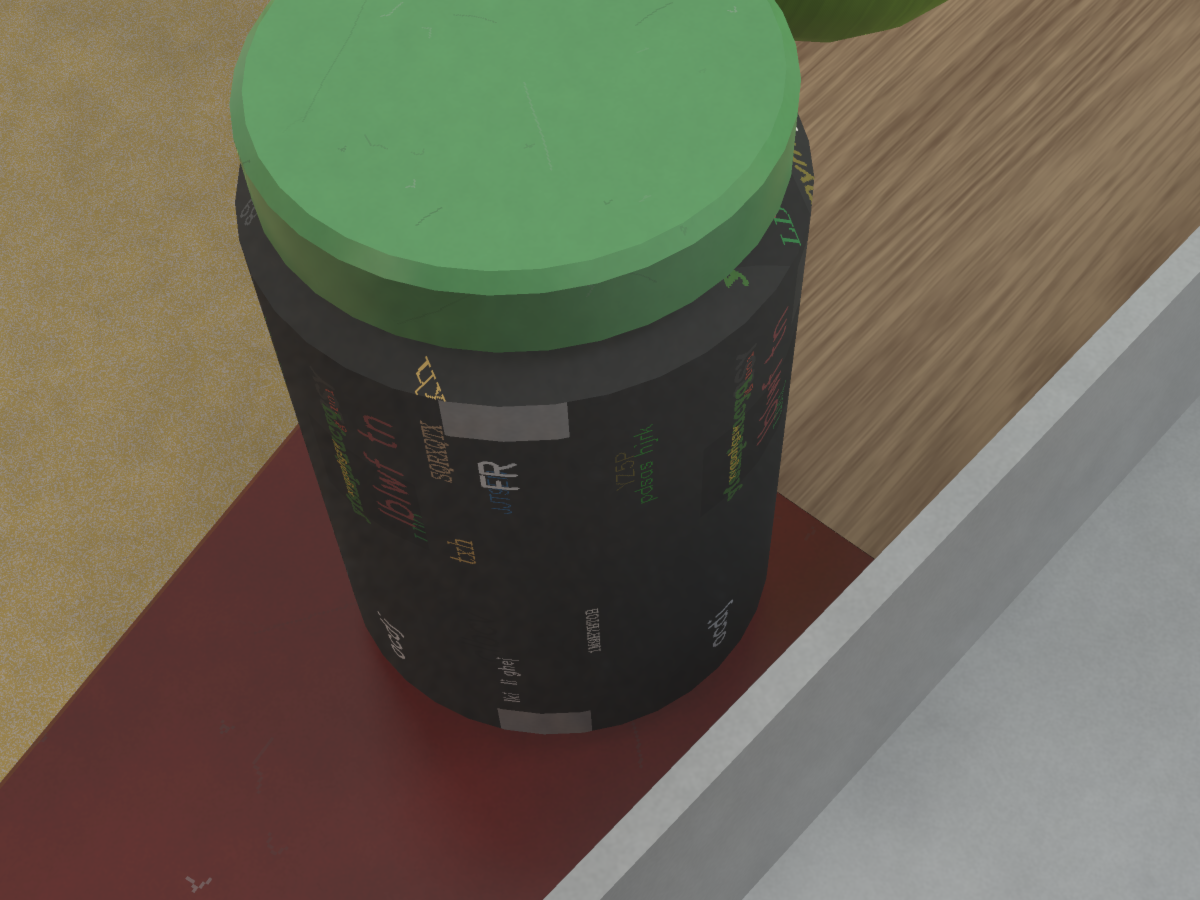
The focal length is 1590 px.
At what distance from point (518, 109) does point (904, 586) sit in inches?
3.31

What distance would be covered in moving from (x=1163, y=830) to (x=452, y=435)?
0.492ft

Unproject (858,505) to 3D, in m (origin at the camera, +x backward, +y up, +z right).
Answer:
(-0.314, -0.011, 0.051)

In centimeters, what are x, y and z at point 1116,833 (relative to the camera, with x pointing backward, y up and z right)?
(-27.3, -6.6, 8.9)

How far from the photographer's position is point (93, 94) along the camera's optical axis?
1.337 m

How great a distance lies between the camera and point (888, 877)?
0.270 meters

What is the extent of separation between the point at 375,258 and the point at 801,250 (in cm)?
6.0

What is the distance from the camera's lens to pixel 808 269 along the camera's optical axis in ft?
1.143

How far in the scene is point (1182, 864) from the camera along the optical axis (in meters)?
0.269

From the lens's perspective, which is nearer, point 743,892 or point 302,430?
point 302,430

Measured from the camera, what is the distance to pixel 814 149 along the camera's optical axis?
0.368 metres

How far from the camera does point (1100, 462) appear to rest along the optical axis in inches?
11.09

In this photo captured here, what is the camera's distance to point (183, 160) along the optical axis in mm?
1291

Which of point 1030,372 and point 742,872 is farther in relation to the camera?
point 1030,372

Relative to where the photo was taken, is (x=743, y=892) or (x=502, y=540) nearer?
(x=502, y=540)

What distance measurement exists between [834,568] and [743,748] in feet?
0.345

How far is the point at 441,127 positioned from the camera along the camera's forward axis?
0.651ft
